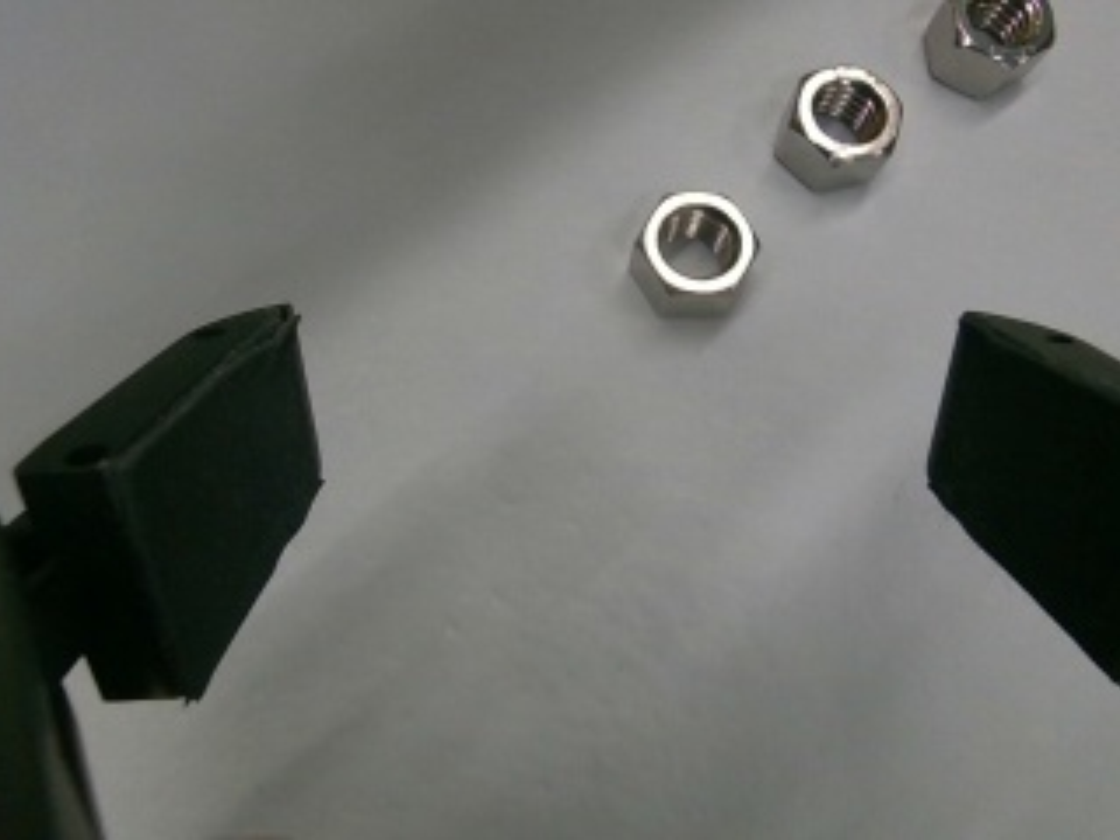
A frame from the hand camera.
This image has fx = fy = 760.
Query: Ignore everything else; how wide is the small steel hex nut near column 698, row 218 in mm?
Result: 20
